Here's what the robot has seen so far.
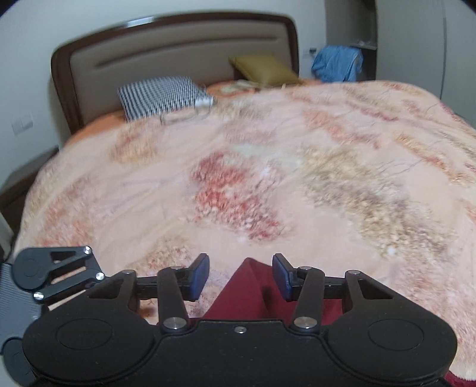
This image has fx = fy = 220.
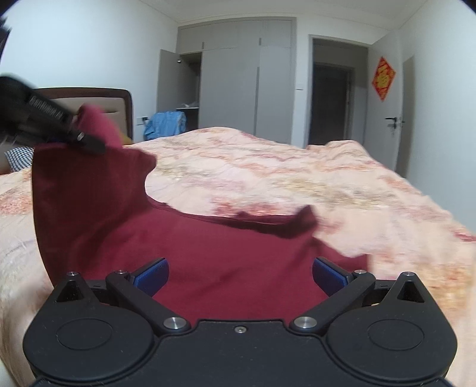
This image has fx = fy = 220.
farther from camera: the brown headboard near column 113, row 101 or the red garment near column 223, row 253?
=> brown headboard
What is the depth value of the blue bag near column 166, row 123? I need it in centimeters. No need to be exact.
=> 260
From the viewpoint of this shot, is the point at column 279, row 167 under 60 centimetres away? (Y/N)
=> N
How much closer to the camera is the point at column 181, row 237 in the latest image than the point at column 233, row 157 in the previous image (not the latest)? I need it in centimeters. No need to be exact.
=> 14
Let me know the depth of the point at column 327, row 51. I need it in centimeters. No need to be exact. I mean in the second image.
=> 277
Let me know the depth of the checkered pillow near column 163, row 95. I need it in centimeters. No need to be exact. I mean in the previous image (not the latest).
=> 86
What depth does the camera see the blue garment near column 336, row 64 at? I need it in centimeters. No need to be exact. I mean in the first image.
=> 180
